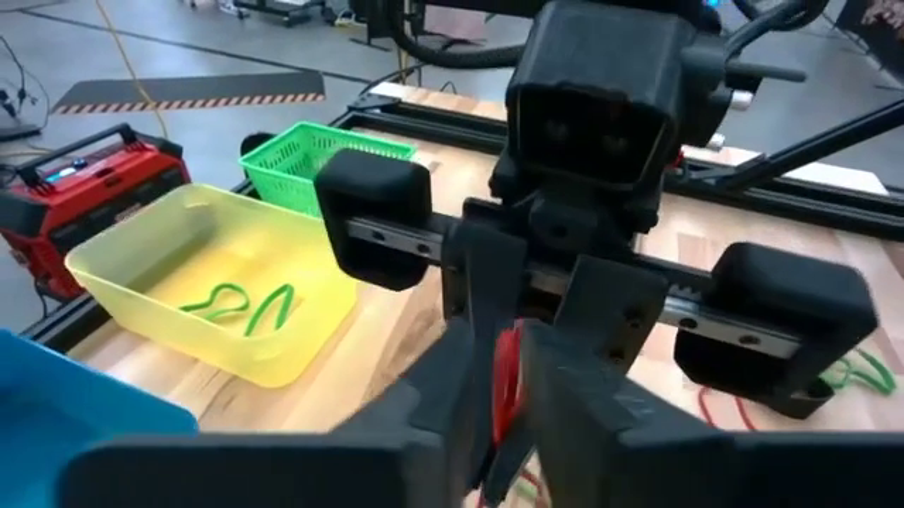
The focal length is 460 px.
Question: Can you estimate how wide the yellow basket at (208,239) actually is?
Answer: Something like 19.1cm.

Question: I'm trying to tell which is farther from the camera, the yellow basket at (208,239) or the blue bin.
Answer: The yellow basket is farther.

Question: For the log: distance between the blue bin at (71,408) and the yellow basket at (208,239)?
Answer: It comes to 18.0cm.

